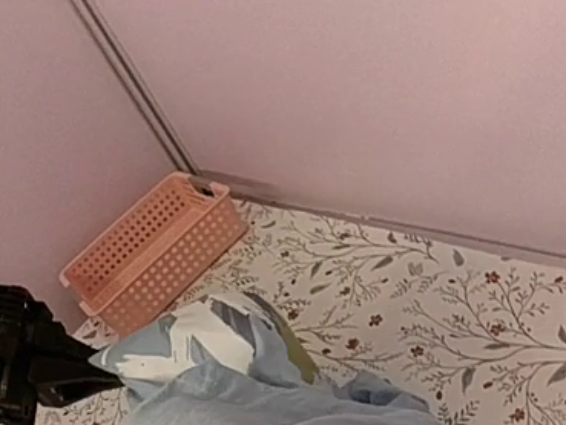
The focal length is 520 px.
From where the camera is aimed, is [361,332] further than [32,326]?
Yes

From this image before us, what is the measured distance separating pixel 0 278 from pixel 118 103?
382mm

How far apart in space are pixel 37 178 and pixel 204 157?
313mm

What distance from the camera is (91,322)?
860 millimetres

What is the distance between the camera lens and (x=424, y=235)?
67.4 cm

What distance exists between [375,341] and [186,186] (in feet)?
1.686

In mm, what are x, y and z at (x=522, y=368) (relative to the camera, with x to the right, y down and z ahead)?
(237, 151, 463)

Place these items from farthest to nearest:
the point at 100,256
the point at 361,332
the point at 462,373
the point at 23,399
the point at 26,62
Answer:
the point at 100,256, the point at 26,62, the point at 361,332, the point at 462,373, the point at 23,399

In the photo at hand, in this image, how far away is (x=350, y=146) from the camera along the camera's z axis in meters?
0.687

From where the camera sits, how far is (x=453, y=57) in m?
0.484

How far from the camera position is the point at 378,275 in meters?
0.656

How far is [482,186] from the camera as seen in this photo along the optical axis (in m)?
0.575

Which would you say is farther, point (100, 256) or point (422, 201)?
point (100, 256)

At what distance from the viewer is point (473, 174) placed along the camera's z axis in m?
0.572

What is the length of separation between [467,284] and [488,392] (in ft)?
0.489

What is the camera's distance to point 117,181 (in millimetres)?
950

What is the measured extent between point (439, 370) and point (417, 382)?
26 millimetres

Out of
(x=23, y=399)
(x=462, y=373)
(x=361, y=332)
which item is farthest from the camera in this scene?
(x=361, y=332)

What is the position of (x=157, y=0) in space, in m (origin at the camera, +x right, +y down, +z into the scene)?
(-0.185, -0.316, 0.722)

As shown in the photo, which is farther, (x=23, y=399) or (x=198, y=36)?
(x=198, y=36)

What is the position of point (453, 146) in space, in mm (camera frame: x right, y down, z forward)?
(190, -76, 564)

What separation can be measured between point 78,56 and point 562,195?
791 mm

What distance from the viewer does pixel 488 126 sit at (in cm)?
51.1
